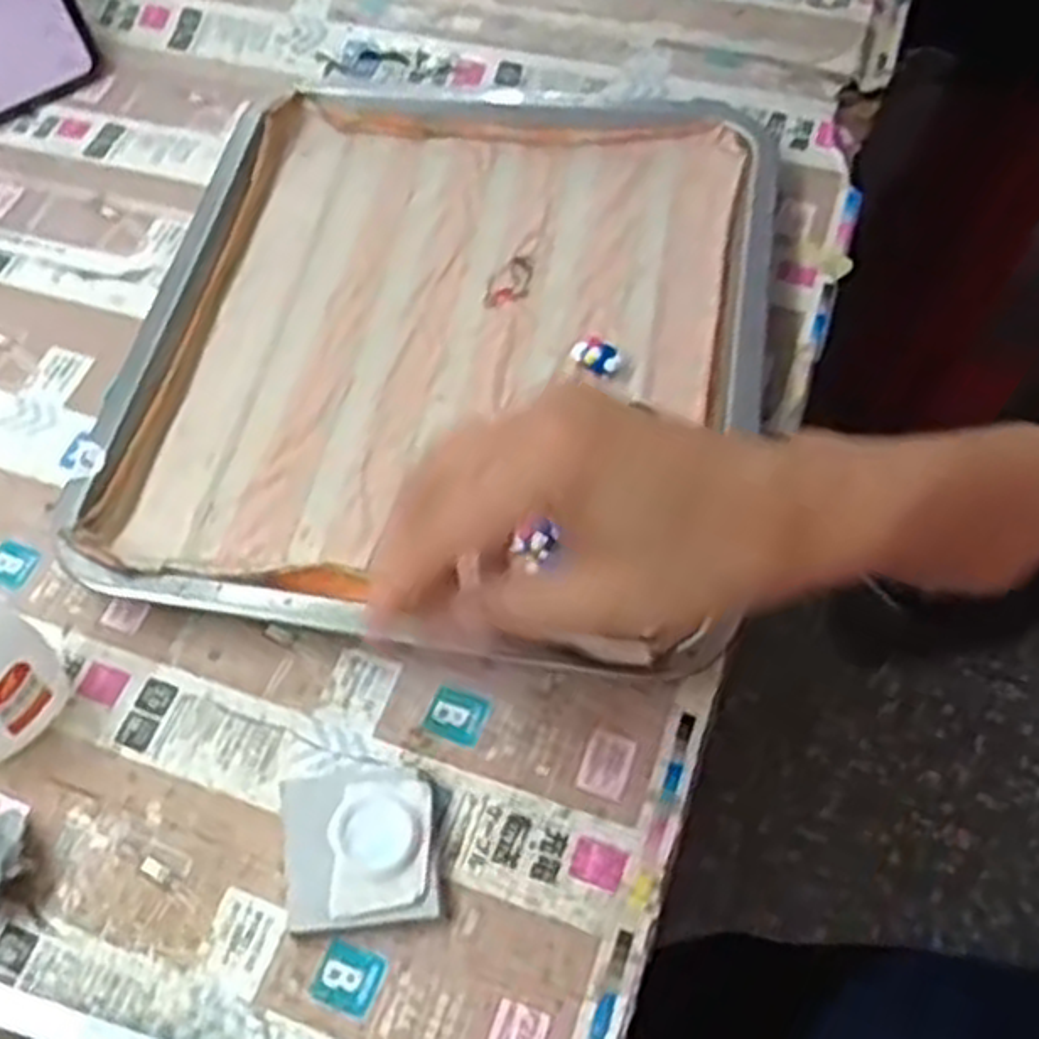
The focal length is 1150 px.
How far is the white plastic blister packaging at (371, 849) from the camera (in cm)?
37.8
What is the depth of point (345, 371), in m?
0.485
